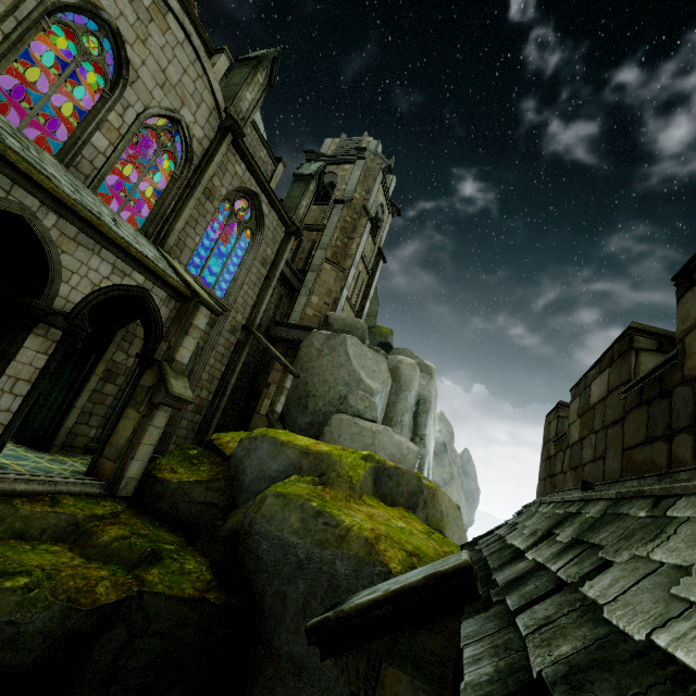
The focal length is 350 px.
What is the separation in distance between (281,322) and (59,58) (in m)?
18.6

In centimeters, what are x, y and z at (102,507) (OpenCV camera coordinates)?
(-552, 359, 783)

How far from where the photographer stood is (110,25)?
9.92 m

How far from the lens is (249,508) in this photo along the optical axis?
25.2 ft

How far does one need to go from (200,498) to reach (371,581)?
5.81 meters

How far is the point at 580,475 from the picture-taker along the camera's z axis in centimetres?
498

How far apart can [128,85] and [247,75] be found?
5663 mm

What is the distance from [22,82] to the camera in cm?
2092

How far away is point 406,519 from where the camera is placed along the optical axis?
830 cm

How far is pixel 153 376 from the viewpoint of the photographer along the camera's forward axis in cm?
947

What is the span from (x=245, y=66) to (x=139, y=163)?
6.48 meters

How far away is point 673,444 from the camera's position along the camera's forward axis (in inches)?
110

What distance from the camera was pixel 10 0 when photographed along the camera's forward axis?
301 inches

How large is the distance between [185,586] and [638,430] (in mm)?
7423

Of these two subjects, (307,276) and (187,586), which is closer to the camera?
(187,586)

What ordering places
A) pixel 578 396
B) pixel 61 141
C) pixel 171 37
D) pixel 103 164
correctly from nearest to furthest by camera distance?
pixel 578 396 < pixel 103 164 < pixel 171 37 < pixel 61 141

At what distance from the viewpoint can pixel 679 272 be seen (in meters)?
3.21

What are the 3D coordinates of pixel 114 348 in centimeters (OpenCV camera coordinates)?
(-737, 2, 1100)

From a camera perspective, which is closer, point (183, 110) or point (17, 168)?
point (17, 168)

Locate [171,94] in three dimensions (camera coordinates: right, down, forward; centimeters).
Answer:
(-603, -867, 1188)

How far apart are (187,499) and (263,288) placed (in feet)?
36.6

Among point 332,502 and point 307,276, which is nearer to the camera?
point 332,502

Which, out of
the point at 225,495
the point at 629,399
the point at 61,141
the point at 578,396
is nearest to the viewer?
the point at 629,399
